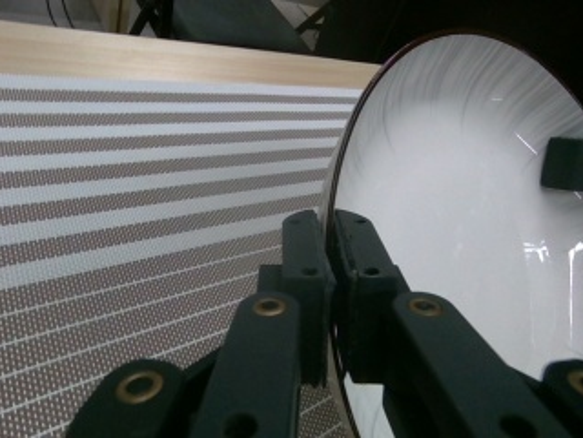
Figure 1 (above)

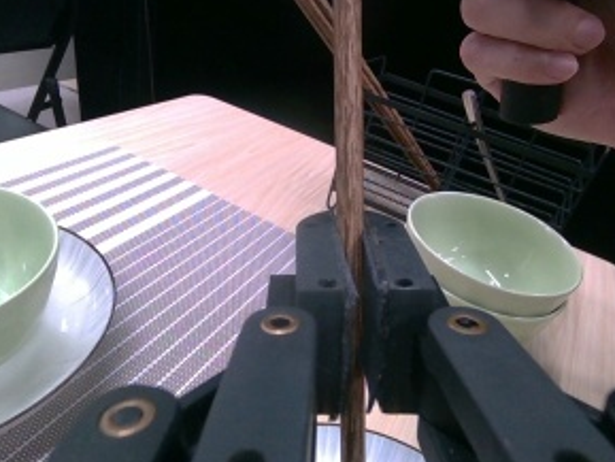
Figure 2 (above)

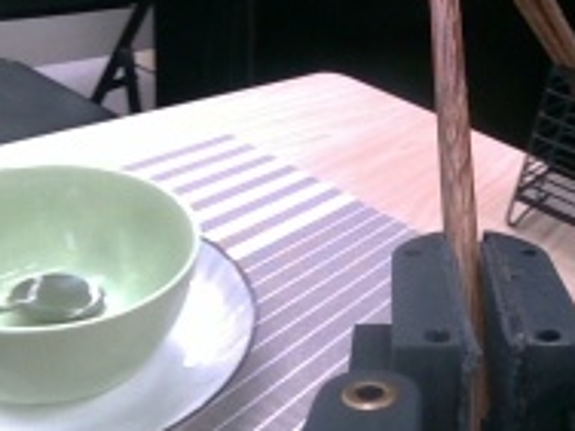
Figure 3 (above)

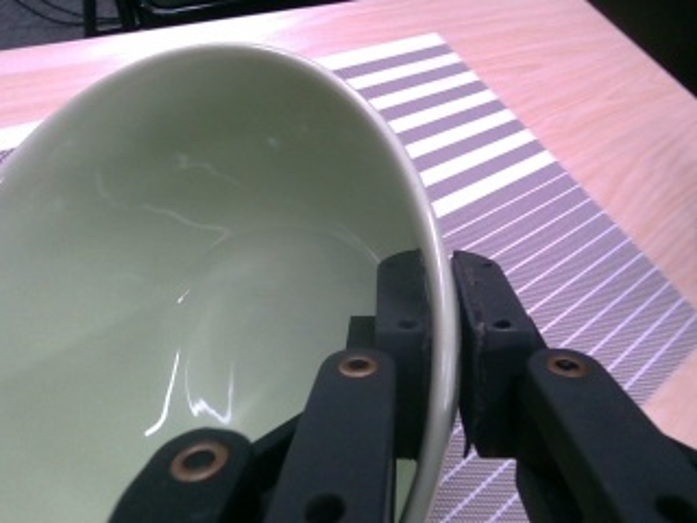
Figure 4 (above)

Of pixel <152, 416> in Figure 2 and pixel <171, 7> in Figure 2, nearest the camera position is pixel <152, 416> in Figure 2.
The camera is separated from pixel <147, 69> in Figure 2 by 1491 millimetres.
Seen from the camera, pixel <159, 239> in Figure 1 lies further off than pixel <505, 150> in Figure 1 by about 30 millimetres.
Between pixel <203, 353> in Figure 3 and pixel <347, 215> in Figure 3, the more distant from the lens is pixel <347, 215> in Figure 3.
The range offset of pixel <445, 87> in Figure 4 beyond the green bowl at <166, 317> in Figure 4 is 179 millimetres.
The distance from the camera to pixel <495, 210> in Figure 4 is 295 millimetres.
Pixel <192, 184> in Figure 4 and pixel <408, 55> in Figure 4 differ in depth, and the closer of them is pixel <192, 184> in Figure 4.
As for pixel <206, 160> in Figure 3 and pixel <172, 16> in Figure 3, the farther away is pixel <172, 16> in Figure 3.
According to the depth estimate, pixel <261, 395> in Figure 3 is 322 millimetres from the camera.
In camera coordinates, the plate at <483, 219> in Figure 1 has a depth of 180 millimetres.
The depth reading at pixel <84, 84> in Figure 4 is 282 millimetres.
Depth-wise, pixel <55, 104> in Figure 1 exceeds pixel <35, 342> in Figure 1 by 81 millimetres.
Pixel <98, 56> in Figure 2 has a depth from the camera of 1396 millimetres.
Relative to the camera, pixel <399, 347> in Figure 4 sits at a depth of 74 millimetres.
